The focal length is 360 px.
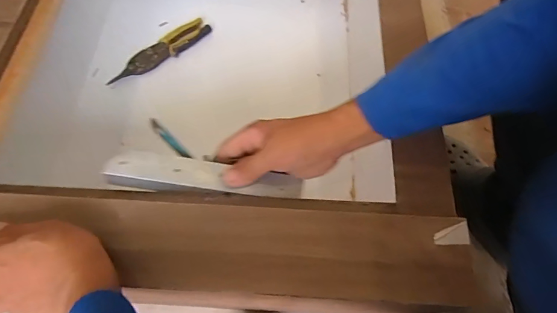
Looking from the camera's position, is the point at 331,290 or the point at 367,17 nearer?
the point at 331,290

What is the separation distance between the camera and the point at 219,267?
0.348 meters

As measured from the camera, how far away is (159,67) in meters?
0.743

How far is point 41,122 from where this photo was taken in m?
0.626

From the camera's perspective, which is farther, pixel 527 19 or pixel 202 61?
pixel 202 61

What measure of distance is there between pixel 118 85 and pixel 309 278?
1.880 ft

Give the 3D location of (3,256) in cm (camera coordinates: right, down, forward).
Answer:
(-23.4, 8.5, 30.9)

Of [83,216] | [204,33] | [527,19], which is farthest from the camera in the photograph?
[204,33]

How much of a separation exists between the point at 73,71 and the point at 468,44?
68.3 cm

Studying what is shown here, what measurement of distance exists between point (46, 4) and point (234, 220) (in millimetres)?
465

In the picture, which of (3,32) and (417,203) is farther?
(3,32)

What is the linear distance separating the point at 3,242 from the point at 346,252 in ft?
1.015

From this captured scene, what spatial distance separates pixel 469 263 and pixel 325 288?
0.141 m

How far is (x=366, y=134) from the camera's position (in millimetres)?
380

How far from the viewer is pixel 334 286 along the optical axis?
1.122 feet

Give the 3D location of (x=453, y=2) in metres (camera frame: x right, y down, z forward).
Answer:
(0.421, -0.370, 0.873)

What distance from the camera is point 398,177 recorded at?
41.2cm

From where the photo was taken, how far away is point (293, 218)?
0.371m

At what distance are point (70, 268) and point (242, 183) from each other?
0.571ft

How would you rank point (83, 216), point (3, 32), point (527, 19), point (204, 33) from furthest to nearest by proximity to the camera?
point (204, 33) → point (3, 32) → point (83, 216) → point (527, 19)

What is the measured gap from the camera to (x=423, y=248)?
1.175ft

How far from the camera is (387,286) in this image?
13.46 inches

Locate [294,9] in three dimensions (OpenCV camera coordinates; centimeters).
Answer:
(3.6, -33.6, 82.6)
